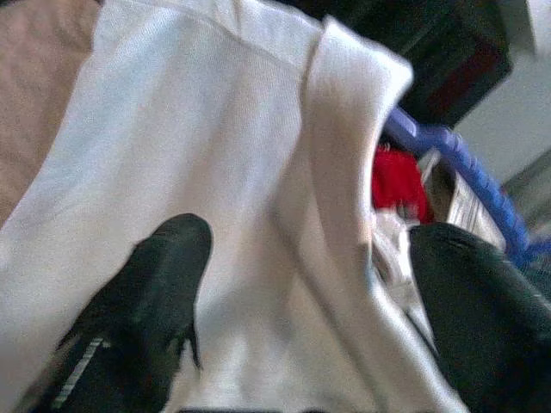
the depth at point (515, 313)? 6.1 cm
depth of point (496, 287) 6.6 cm
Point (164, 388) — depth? 7.3 cm
